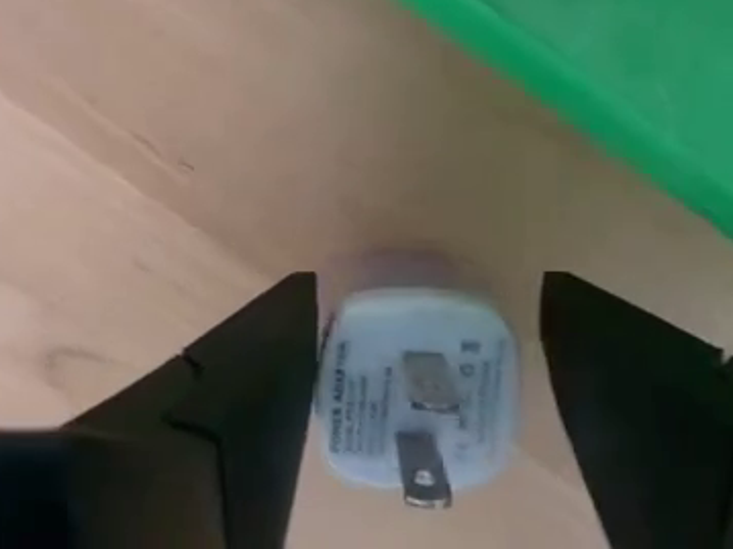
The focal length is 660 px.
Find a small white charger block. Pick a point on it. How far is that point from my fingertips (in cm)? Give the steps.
Where the fingertips would meet: at (428, 297), depth ≈ 10.9 cm
Small white charger block: at (417, 388), depth ≈ 10.0 cm
Forward = object depth − fingertip depth = 10.0 − 10.9 = -0.9 cm
Right of the fingertips ≈ -0.2 cm
Down from the fingertips ≈ 1.3 cm
Straight-line distance = √(forward² + right² + down²) = √((-0.9)² + (-0.2)² + 1.3²) = 1.6 cm
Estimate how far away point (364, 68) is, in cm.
12.8
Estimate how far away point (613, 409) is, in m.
0.080
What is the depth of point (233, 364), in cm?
7.1
